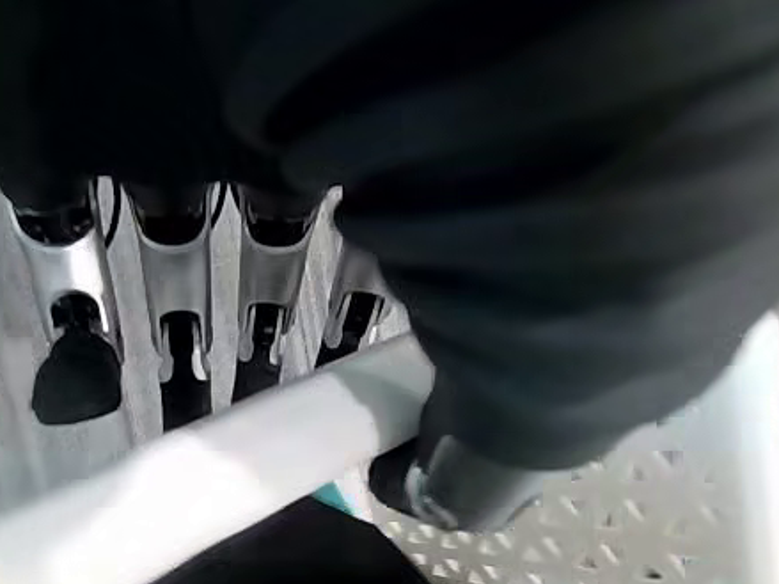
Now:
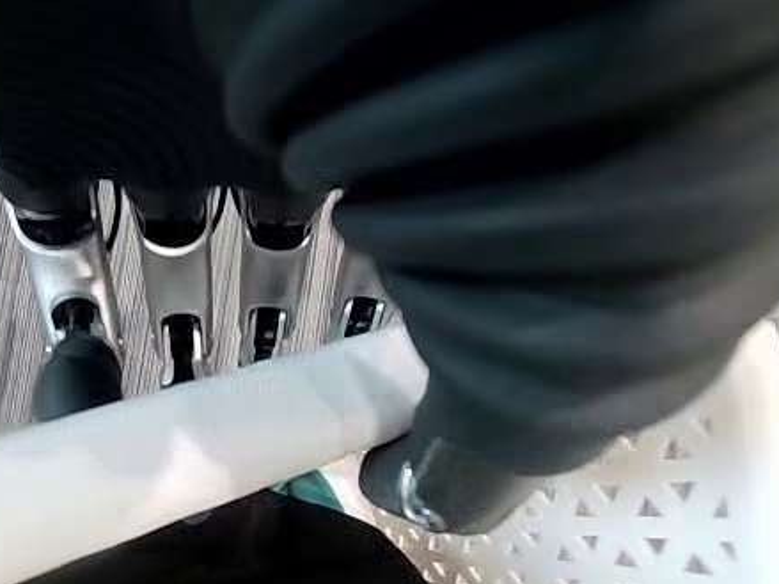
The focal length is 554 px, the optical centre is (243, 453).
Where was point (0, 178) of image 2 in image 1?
on the gripper
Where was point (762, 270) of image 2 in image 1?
on the gripper
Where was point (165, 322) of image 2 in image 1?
on the gripper
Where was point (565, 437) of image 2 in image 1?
on the gripper
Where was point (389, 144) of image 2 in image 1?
on the gripper
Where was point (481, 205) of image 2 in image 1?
on the gripper
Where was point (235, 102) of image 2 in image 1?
on the gripper
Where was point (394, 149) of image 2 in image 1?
on the gripper
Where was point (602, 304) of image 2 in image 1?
on the gripper
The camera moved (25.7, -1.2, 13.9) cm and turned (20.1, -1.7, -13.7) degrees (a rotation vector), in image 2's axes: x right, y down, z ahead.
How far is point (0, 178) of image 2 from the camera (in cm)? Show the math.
In image 1: it moves with the camera, so can't triangulate
Estimated depth ≈ 9.3 cm
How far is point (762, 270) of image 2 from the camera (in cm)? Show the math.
In image 1: it moves with the camera, so can't triangulate
Estimated depth ≈ 4.6 cm
